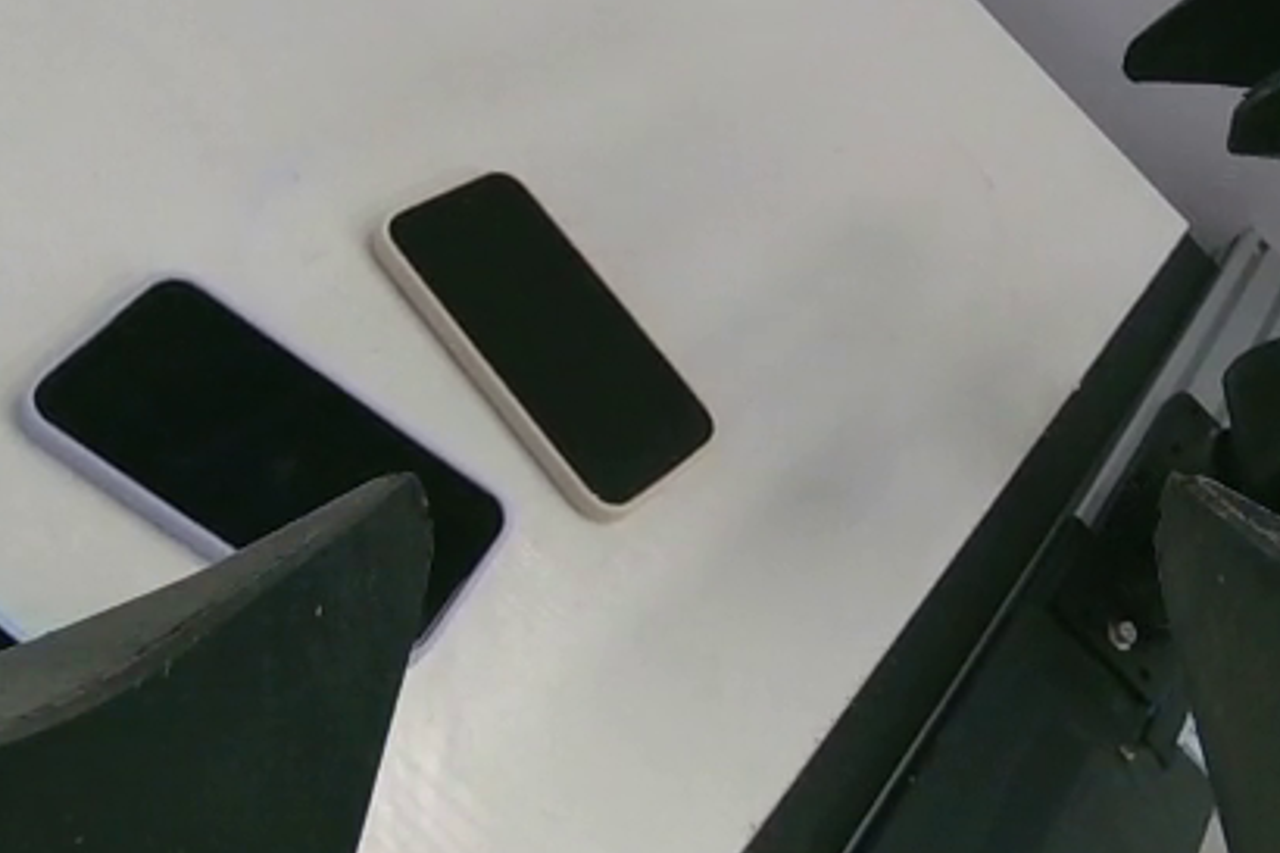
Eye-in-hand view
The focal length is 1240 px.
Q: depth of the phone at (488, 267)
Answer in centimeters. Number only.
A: 49.0
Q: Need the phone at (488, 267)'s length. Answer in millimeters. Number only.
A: 145
